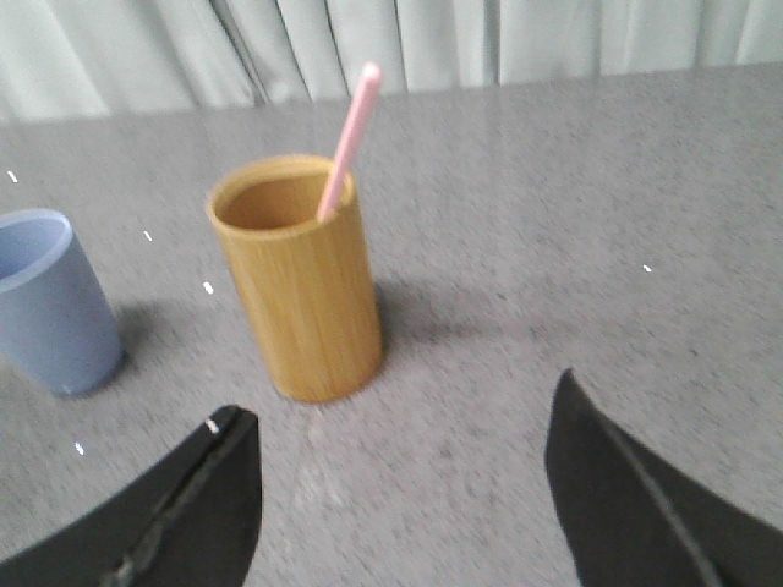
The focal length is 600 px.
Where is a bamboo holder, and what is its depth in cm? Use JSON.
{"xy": [300, 276], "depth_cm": 31.7}
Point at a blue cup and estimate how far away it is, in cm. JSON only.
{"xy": [50, 300], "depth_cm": 36.1}
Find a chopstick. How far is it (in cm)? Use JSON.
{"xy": [346, 141], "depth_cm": 27.6}
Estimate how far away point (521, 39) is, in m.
0.674
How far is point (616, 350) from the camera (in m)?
0.387
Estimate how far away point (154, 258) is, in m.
0.533
